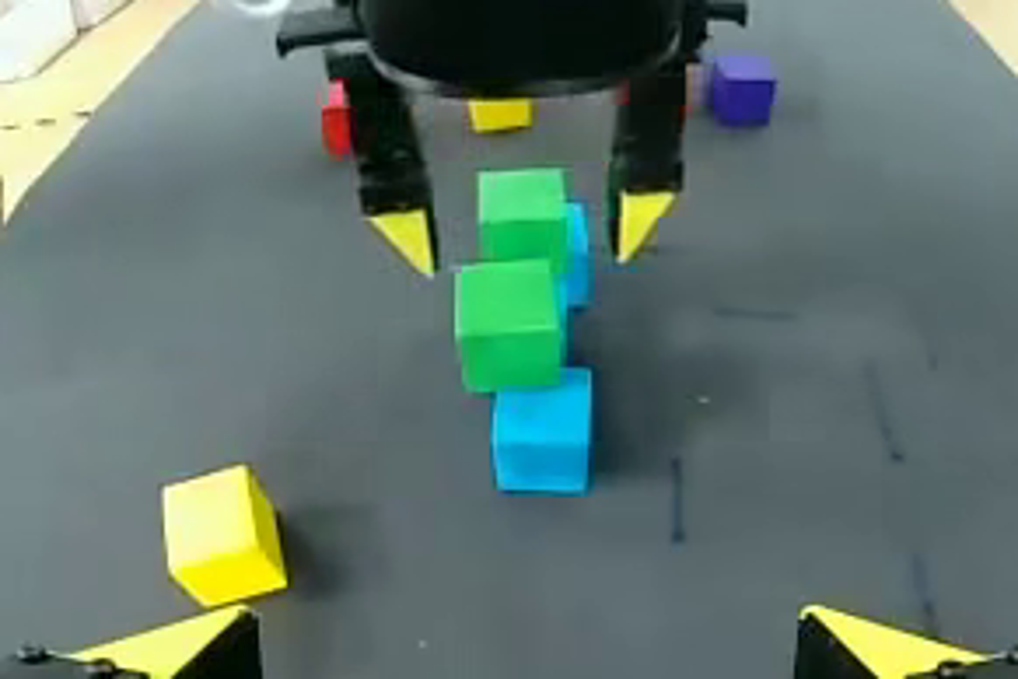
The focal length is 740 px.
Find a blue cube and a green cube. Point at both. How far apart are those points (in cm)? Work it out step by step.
Blue cube: pixel (543, 428), depth ≈ 22.5 cm
Green cube: pixel (505, 299), depth ≈ 22.0 cm
Gap in the image plane ≈ 4.1 cm
Depth gap = 22.5 - 22.0 = 0.5 cm
Straight-line distance = √(gap in the image plane² + depth gap²) = √(4.1² + 0.5²) = 4.1 cm
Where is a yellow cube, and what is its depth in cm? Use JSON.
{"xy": [225, 544], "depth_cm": 19.7}
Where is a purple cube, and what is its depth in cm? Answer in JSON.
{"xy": [746, 85], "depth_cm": 37.3}
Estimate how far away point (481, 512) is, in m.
0.239
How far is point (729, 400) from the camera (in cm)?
26.8
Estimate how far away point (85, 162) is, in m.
0.391
